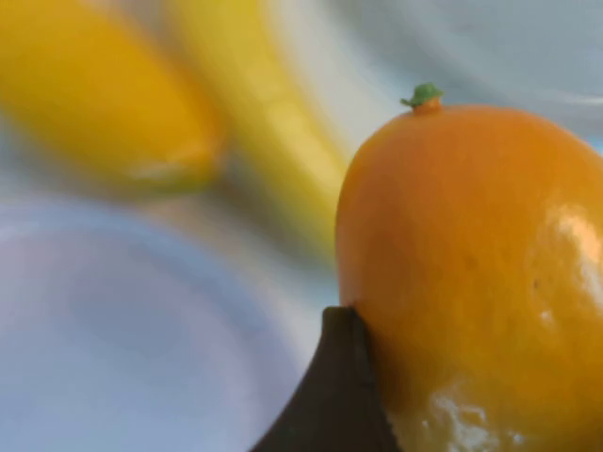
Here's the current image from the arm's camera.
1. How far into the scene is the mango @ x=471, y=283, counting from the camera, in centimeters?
9.0
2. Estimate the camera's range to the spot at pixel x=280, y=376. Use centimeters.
24.1
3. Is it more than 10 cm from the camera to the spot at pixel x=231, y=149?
Yes.
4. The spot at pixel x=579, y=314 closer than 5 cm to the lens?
No.
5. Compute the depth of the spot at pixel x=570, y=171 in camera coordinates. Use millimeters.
91
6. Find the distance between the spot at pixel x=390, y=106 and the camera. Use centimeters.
21.9
